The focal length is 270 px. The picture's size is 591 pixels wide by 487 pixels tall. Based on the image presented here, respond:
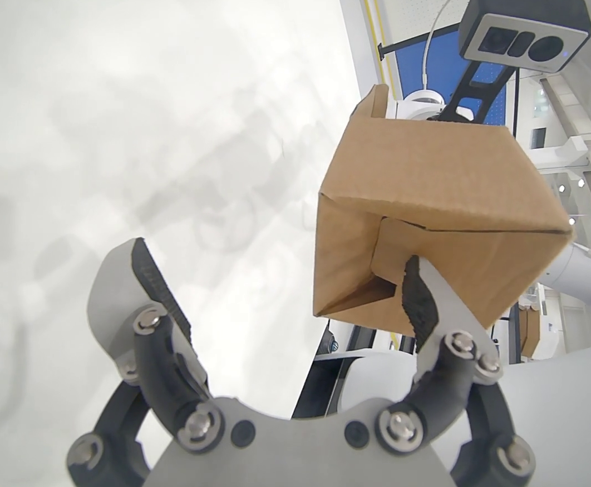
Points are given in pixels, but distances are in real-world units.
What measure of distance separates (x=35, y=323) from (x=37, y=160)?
9.3cm

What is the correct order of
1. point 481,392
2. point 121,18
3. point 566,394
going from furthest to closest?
point 566,394 > point 121,18 > point 481,392

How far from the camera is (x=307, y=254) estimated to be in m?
0.42

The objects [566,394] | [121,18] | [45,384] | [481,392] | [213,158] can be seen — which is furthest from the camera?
[566,394]

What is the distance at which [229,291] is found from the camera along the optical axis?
0.918 feet

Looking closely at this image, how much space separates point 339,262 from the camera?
0.406 feet

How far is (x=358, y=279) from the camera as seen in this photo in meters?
0.14

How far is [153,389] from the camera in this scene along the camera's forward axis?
0.06 metres

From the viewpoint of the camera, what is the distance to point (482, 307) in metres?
0.11

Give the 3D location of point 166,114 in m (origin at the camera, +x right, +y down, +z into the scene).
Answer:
(-0.105, -0.105, 0.216)

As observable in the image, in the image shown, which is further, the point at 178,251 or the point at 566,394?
the point at 566,394

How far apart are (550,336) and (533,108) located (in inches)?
196.73

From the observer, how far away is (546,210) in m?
0.08

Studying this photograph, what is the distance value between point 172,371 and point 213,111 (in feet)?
0.82

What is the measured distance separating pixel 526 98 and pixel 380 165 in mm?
6492

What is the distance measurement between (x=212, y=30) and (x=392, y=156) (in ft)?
0.82

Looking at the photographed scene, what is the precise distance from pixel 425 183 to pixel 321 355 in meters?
0.83

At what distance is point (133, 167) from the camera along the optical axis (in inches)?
7.68

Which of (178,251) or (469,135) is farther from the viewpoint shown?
(178,251)

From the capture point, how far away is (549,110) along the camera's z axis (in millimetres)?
4313

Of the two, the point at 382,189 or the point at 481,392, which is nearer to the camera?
the point at 481,392

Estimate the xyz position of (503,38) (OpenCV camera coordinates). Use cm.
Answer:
(12.1, -12.0, 14.2)

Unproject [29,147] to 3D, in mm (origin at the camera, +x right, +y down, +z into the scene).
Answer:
(-149, -54, 143)
